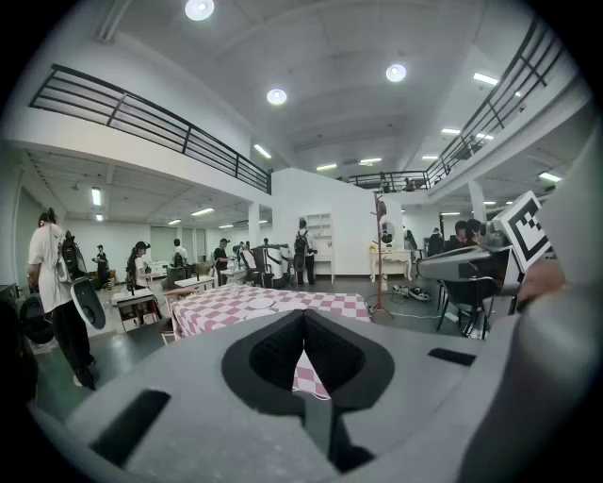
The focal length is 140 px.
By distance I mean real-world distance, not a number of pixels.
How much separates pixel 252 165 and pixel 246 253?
9.852ft

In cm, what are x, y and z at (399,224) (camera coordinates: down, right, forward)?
(-47.0, 276.8, 352.6)

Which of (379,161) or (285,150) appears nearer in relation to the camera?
(285,150)

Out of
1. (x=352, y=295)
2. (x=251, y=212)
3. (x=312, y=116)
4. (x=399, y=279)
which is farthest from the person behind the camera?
(x=312, y=116)

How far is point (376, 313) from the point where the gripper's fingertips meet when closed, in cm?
219.2

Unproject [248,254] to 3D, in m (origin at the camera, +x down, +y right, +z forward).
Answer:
(0.292, -1.146, 2.959)

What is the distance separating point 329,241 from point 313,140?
16.905 feet

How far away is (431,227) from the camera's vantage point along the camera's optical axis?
15.716 feet

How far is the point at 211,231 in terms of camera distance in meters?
6.112

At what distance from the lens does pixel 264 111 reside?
12.907 ft

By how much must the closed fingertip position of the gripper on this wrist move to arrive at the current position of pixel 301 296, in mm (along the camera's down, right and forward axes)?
(328, -10, 821)

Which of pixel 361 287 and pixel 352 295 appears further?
pixel 361 287

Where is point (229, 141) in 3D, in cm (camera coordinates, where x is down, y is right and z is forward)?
(-277.6, -201.8, 327.9)

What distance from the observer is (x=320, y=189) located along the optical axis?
4202 millimetres

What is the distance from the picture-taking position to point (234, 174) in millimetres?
3458

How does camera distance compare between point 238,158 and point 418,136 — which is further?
point 418,136

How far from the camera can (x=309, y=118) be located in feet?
15.050

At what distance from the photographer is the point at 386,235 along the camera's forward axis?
369.8 centimetres

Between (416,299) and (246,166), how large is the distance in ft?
17.210

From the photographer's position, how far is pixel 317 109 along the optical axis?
13.584ft

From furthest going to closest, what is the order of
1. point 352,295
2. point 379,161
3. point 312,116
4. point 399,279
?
point 379,161 > point 312,116 > point 399,279 > point 352,295

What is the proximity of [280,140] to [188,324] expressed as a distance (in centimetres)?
678.7

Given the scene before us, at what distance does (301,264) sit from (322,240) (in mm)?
1077

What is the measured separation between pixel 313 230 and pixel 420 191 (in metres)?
4.589

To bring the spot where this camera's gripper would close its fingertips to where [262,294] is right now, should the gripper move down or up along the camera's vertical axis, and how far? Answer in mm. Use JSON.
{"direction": "down", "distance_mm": 343}

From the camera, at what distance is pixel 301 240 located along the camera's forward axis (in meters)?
3.539

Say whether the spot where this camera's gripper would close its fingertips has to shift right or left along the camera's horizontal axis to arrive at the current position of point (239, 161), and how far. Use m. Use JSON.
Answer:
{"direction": "left", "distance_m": 1.742}
